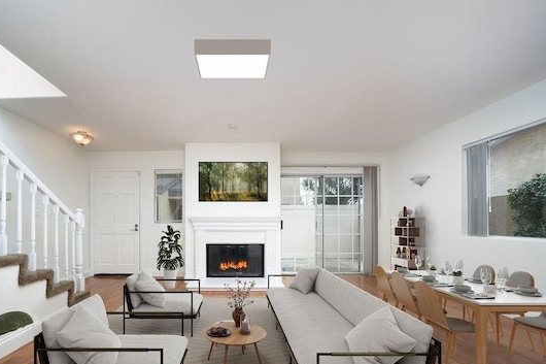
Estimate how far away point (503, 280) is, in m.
3.010
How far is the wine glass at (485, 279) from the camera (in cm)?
287.3
